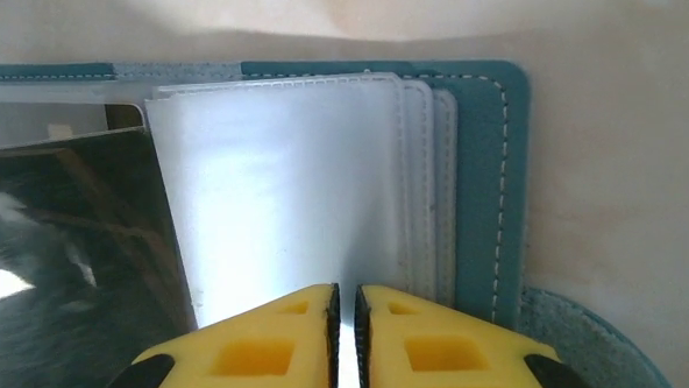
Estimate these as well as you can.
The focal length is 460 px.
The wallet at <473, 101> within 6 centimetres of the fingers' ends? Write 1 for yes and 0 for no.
1
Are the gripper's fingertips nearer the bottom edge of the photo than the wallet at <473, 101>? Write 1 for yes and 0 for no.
1
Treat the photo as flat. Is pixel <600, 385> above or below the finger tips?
below
